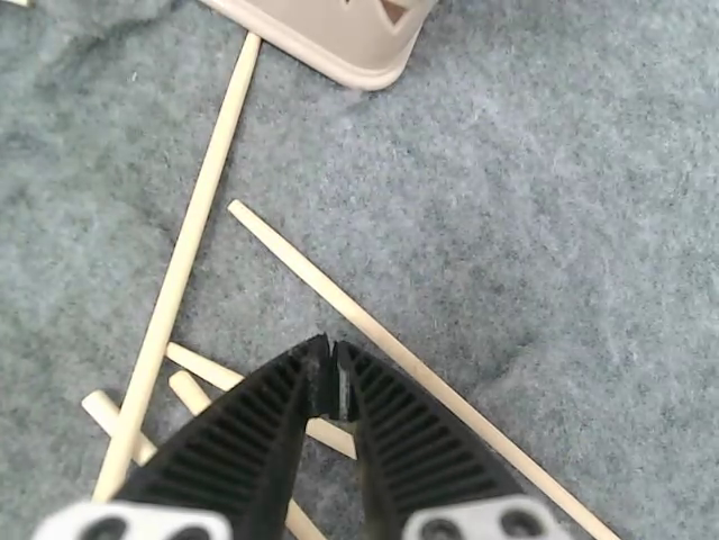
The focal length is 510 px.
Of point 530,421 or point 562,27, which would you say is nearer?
point 530,421

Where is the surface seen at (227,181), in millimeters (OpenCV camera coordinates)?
(-44, -27, 156)

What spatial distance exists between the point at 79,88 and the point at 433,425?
0.134 meters

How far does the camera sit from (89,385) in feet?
0.431

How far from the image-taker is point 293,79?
0.560 ft

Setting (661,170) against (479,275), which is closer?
(479,275)

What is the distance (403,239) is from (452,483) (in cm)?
10.1

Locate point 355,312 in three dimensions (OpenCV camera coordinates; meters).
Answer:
(-0.005, 0.013, 0.160)

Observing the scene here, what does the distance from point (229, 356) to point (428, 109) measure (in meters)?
0.112

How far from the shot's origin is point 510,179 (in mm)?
195

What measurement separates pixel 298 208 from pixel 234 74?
4.7cm

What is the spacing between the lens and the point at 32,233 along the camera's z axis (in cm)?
13.4

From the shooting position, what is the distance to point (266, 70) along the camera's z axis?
16.8 cm

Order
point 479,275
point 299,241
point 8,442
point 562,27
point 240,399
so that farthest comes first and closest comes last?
point 562,27
point 479,275
point 299,241
point 8,442
point 240,399

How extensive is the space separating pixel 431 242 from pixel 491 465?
0.100m

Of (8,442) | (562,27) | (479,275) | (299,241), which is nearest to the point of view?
(8,442)

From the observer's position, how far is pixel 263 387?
10.6 cm

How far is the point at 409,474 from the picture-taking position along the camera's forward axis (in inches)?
3.39

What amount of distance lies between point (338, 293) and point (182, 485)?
0.279ft

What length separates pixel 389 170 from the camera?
0.582ft

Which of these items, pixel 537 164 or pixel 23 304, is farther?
pixel 537 164

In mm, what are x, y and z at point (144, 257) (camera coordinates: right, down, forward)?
(-63, -4, 142)

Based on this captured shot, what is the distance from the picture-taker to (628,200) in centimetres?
21.3
